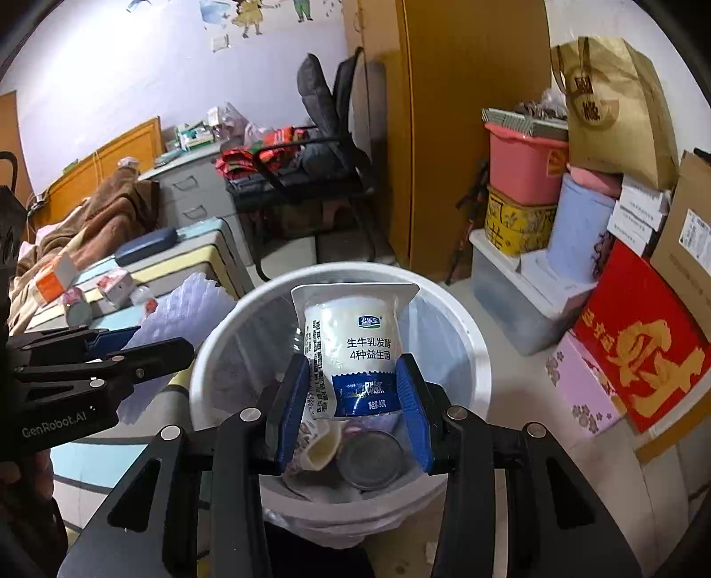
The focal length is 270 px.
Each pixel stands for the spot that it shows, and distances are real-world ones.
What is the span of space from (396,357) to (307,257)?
1129mm

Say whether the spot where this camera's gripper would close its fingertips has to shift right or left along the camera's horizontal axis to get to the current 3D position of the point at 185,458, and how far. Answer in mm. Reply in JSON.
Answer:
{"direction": "left", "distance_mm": 48}

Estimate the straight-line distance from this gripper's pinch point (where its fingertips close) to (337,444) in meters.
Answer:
0.107

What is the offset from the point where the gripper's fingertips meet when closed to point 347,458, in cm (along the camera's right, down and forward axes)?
(-0.1, 8.4, 4.6)

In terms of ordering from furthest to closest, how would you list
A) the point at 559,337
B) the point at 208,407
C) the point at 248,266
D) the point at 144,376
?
the point at 248,266
the point at 559,337
the point at 208,407
the point at 144,376

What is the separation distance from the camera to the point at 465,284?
0.981 meters

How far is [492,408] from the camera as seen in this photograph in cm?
61.8

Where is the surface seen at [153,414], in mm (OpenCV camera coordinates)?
(-168, 103, 176)

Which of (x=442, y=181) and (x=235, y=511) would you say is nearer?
(x=235, y=511)

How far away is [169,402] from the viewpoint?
0.610 ft

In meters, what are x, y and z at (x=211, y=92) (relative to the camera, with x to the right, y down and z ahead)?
(-0.707, -1.051, 0.993)

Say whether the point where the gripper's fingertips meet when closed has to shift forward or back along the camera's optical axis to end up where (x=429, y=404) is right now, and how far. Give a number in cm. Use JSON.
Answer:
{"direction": "back", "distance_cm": 4.9}

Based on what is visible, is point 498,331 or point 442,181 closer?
point 442,181

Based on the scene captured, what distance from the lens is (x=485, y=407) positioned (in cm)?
15.1

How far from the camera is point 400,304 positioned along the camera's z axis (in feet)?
0.431

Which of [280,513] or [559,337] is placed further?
[559,337]

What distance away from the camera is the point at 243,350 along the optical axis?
0.829ft

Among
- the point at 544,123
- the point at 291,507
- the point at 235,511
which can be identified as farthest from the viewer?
the point at 544,123

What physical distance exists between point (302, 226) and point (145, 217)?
785 mm

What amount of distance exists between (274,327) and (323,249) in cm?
99.6

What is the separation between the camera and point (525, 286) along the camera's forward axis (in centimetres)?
61.3

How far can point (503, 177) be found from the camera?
2.054 ft

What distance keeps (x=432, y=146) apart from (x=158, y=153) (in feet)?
4.313

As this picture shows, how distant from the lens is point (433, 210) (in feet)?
2.603

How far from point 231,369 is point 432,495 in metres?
0.199

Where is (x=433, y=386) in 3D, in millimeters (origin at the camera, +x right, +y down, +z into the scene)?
(30, 33, 90)

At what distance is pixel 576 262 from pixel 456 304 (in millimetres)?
573
